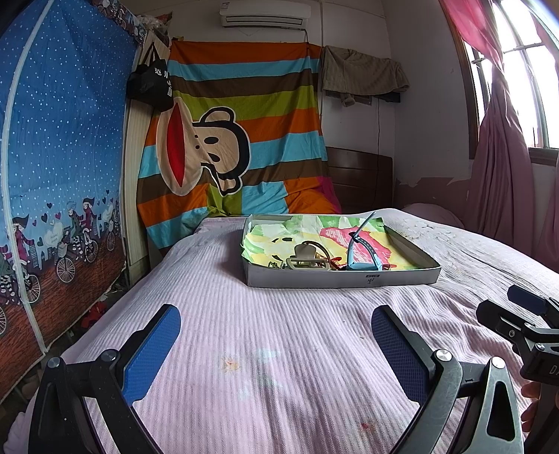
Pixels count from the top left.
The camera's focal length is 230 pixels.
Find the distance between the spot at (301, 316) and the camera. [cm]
Approximately 24.2 centimetres.

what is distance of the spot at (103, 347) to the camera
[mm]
Around 128 millimetres.

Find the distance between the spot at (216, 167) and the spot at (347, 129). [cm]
Close to 112.7 centimetres.

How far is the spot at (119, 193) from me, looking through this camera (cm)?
Its depth is about 99.8 centimetres.

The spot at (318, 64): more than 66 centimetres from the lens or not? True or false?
true

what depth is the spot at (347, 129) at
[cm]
Roughly 176.4 centimetres from the viewpoint.

